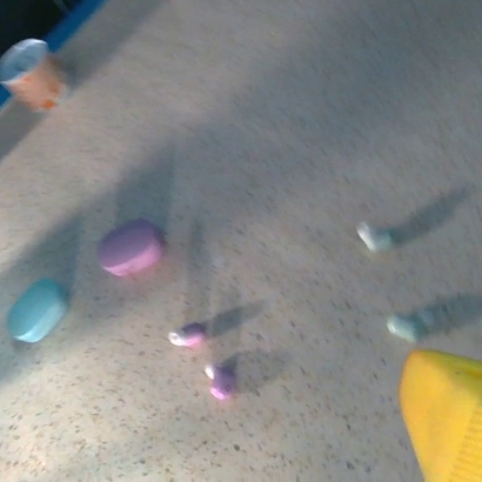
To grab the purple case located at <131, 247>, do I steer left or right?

Left, I think.

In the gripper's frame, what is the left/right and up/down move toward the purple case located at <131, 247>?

Move 5.0 centimetres to the left and 13.6 centimetres down.

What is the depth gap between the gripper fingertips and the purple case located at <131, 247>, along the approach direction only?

27.1 centimetres ahead.

